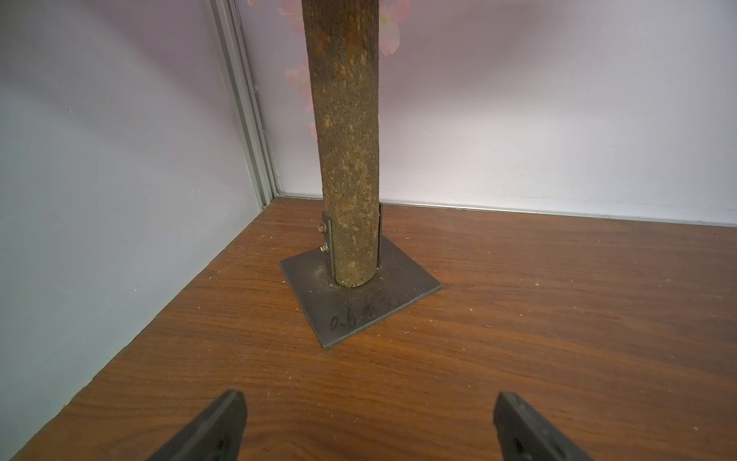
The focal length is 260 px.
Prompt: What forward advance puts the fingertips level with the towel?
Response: Not in frame.

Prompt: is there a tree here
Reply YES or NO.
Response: YES.

